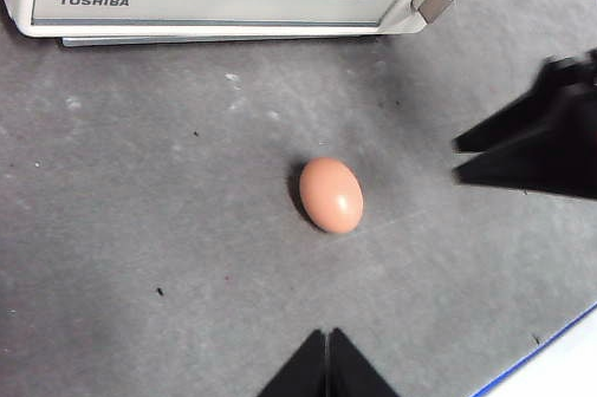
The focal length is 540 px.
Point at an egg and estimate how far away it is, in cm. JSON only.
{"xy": [331, 194], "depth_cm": 37.8}
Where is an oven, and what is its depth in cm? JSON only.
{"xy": [238, 10], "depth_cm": 38.8}
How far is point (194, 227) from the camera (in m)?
0.35
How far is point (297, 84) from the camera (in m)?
0.46
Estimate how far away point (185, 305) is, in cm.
32.3
